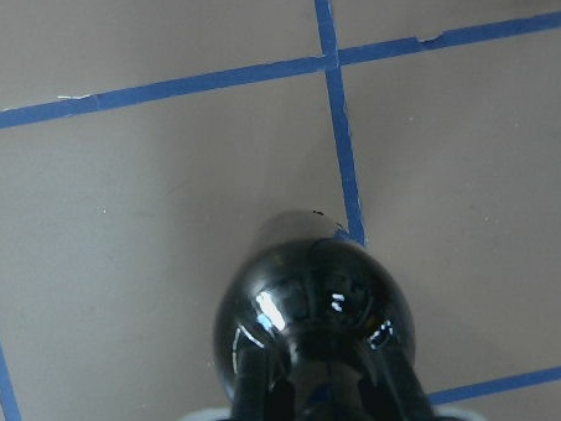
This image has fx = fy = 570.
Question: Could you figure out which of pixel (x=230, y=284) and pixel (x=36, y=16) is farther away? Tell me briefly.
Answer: Pixel (x=36, y=16) lies farther out.

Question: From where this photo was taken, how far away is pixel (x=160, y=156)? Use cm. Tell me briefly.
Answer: 35.1 centimeters.

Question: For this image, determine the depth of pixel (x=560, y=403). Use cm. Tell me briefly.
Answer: About 41.3 centimeters from the camera.

